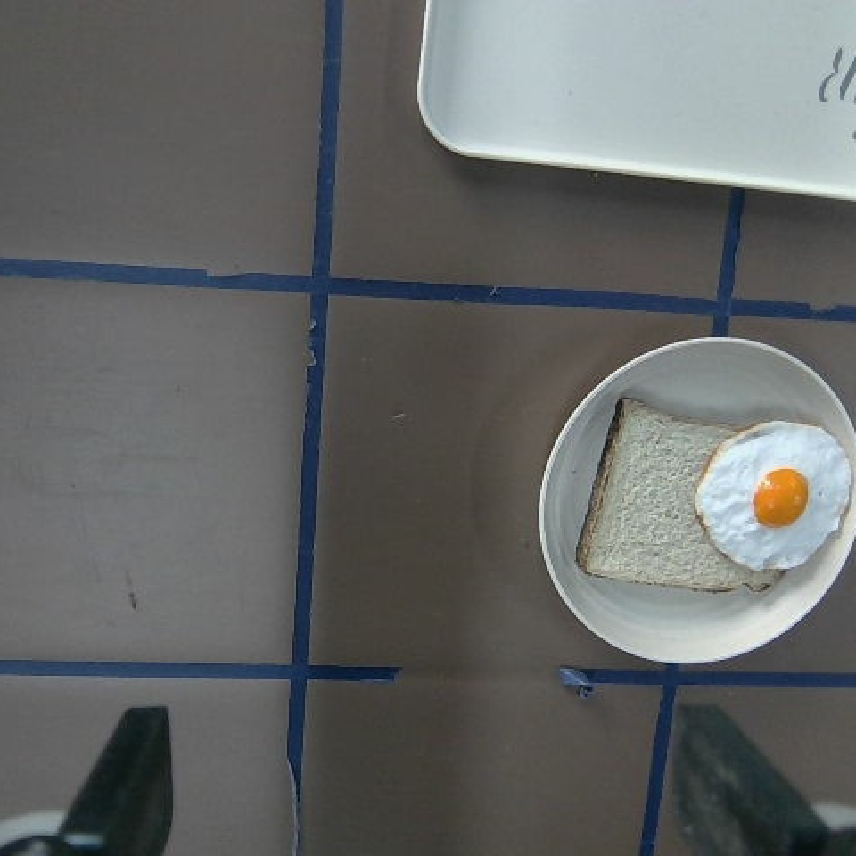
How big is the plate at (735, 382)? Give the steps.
True span ≈ 19.7 cm
Edge pixels: (581, 620), (820, 381)
Span in pixels = √((820 − 581)² + (620 − 381)²) = 338 px
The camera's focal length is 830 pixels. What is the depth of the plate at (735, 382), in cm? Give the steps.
Distance from the camera = focal length × true span ÷ span in pixels = 830 × 19.7 ÷ 338 = 48.4 cm
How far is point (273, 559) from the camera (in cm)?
50.3
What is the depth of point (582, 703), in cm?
53.5
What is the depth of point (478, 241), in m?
0.477
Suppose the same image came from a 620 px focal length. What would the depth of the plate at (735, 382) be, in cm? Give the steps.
Distance from the camera = focal length × true span ÷ span in pixels = 620 × 19.7 ÷ 338 = 36.1 cm
